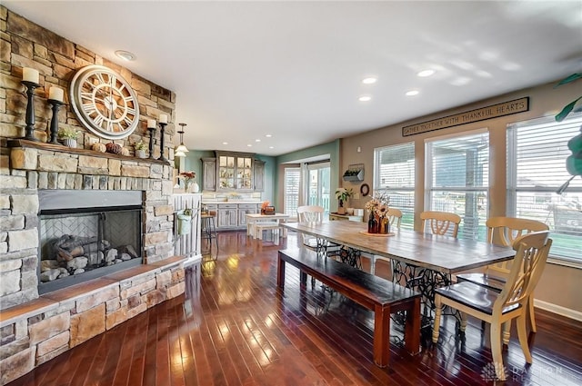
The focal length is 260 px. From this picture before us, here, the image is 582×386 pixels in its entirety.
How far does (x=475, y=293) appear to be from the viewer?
2.12m

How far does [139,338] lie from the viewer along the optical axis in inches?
88.0

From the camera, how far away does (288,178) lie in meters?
9.45

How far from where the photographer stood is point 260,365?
189cm

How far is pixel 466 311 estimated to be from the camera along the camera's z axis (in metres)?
1.94

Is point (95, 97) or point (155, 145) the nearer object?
point (95, 97)

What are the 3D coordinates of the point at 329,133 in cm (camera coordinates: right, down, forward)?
(84, -131, 569)

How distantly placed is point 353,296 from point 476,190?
2.71m

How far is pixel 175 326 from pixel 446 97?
13.6ft

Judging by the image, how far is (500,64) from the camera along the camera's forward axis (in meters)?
2.54

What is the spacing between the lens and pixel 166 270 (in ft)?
9.88

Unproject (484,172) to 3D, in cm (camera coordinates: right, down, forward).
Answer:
(267, -29, 361)

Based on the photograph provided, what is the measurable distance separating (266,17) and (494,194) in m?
3.48

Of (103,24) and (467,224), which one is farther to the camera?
(467,224)

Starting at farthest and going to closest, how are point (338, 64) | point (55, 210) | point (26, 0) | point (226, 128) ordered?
point (226, 128), point (338, 64), point (55, 210), point (26, 0)

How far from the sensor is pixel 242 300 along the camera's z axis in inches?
119

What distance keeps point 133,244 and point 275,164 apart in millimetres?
7097

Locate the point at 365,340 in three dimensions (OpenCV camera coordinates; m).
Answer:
(0.64, 1.27, 2.25)

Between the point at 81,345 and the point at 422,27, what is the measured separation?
370 cm

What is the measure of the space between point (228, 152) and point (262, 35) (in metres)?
6.59

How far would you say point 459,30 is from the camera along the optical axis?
2035 millimetres

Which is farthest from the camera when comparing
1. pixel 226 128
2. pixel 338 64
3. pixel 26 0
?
pixel 226 128
